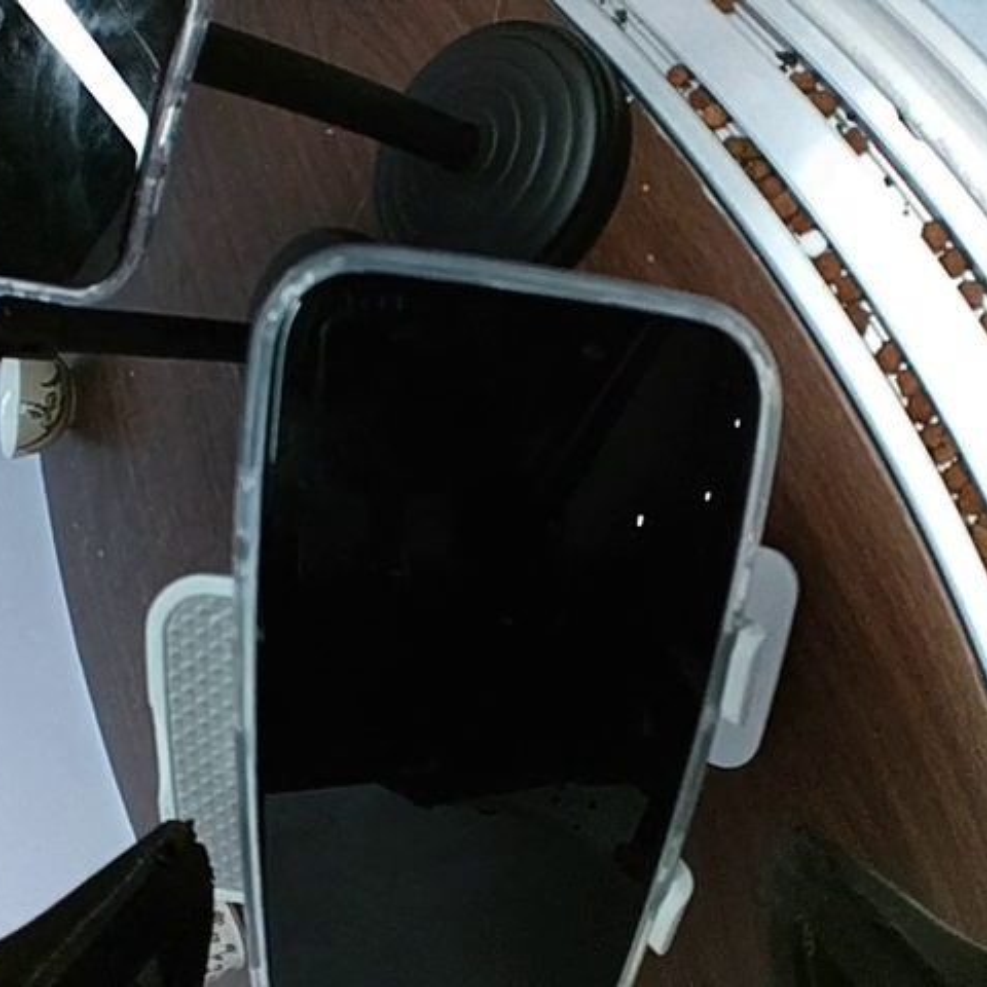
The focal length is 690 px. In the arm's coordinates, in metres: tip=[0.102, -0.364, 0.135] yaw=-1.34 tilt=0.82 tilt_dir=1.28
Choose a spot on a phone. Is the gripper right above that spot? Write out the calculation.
Phone: at (506, 478)
Going straight down, the gripper lands at: (556, 834)
Error right in the image ≈ 0.000 m
Error up in the image ≈ 0.058 m
Image right, in the arm's axes = (cos(yaw), sin(yaw)) = (cos(-1.34), sin(-1.34)) = (0.229, -0.973)
Image up, in the arm's axes = (-sin(yaw), cos(yaw)) = (0.973, 0.229)
Move = error right · image right + error up · image up = 0.000 · (0.229, -0.973) + 0.058 · (0.973, 0.229) = (0.056, 0.013) m
Target = tip + move = (0.102, -0.364) + (0.056, 0.013) = (0.158, -0.351) m
Length of the move = √(0.056² + 0.013²) = 0.057 m
Lined up (within 0.02 m)? 0.057 ≥ 0.02, so no
